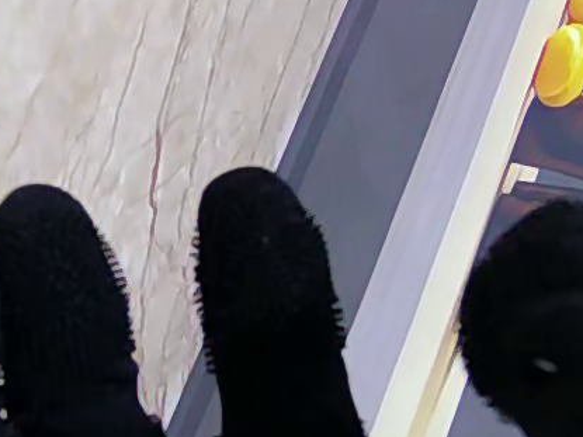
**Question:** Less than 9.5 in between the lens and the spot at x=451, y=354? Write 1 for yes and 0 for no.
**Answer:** 0

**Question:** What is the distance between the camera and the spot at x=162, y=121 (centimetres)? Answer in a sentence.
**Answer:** The spot at x=162, y=121 is at a depth of 34.6 cm.

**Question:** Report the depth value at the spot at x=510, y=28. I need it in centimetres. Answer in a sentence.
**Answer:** In this image, the depth of the spot at x=510, y=28 is roughly 52.9 cm.

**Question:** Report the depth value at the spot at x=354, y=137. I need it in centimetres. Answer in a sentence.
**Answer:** The distance from the camera to the spot at x=354, y=137 is 52.4 cm.

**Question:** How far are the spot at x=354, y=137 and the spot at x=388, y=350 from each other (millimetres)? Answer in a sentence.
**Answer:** The spot at x=388, y=350 lies at a distance from the spot at x=354, y=137 of about 148 mm.

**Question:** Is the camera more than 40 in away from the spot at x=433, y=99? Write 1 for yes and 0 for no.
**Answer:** 0

